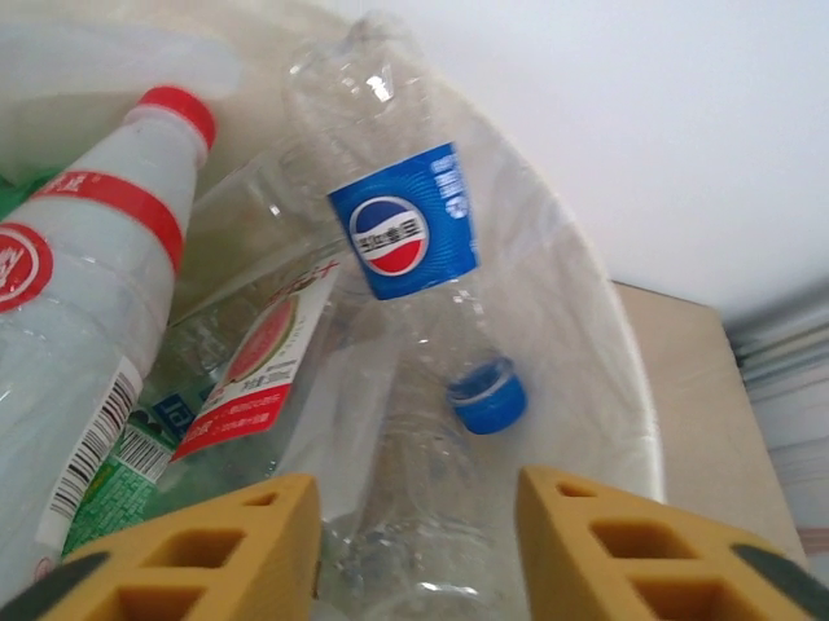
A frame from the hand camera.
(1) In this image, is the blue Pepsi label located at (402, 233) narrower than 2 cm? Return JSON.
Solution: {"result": false}
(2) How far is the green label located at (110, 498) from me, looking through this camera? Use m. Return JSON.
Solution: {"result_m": 0.176}
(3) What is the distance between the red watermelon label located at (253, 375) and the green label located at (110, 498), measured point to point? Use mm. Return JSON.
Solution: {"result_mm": 70}
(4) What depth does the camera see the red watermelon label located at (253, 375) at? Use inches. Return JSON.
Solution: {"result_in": 6.6}
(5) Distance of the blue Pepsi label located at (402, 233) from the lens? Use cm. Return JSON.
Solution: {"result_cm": 16.4}
